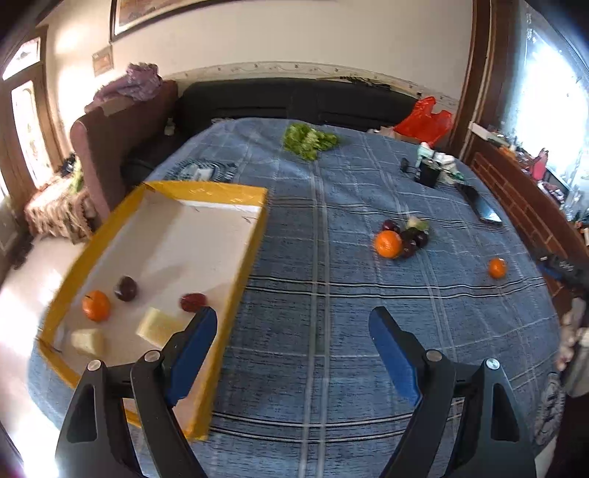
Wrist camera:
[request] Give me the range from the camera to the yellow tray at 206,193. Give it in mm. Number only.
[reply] 331
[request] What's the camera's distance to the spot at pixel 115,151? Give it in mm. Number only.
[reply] 940
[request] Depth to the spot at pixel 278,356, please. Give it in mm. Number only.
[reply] 197
